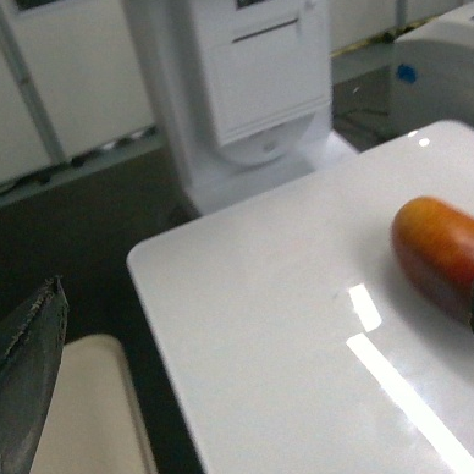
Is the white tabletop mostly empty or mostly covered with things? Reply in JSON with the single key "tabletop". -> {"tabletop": "mostly empty"}
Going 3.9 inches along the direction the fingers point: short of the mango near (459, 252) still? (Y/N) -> Y
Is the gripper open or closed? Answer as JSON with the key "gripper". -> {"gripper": "open"}
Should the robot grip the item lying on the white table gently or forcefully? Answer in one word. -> Gently
